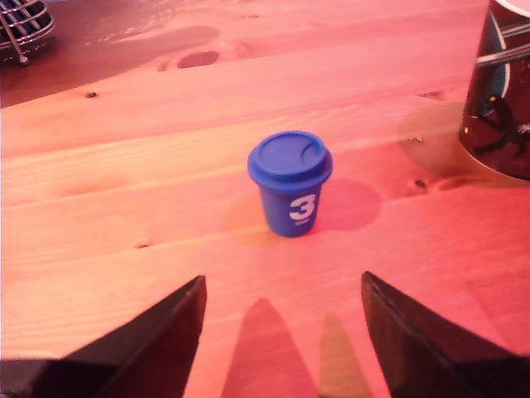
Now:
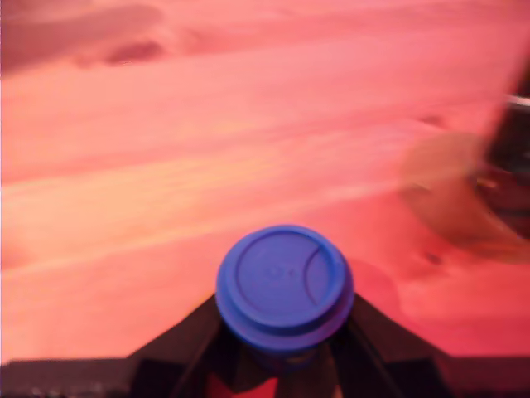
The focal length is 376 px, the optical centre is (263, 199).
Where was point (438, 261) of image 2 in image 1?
[423, 185]
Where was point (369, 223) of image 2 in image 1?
[372, 162]
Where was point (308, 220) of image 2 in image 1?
hidden
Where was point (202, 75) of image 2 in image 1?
[249, 71]
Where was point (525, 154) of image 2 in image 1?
[487, 101]
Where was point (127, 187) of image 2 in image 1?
[195, 142]
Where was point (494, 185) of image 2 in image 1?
[472, 132]
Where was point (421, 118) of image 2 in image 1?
[423, 94]
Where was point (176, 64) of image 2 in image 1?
[230, 65]
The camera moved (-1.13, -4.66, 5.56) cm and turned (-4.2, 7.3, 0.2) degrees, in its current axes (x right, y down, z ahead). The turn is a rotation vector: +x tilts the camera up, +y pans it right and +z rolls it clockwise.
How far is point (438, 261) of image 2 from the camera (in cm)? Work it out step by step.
Same point in image 1: (423, 185)
Lens distortion: small
Corrected for the turn = (423, 185) rotated by (4.2, -7.3, -0.2) degrees = (370, 158)
Disparity in y = 158 - 261 = -103 px
Pixels from centre = 158 - 199 = -41 px
Depth = (focal length * move down - pixels from centre * move ahead) / disparity = (376 * (-4.66) - (-41) * 5.56) / (-103) = (-1752.16 - (-227.96)) / (-103) = -1524.2 / (-103) = 14.8 cm
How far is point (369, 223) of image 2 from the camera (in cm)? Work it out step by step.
Same point in image 1: (372, 162)
Lens distortion: small
Corrected for the turn = (372, 162) rotated by (4.2, -7.3, -0.2) degrees = (322, 135)
Disparity in y = 135 - 223 = -88 px
Pixels from centre = 135 - 199 = -64 px
Depth = (focal length * move down - pixels from centre * move ahead) / disparity = (376 * (-4.66) - (-64) * 5.56) / (-88) = (-1752.16 - (-355.84)) / (-88) = -1396.32 / (-88) = 15.9 cm
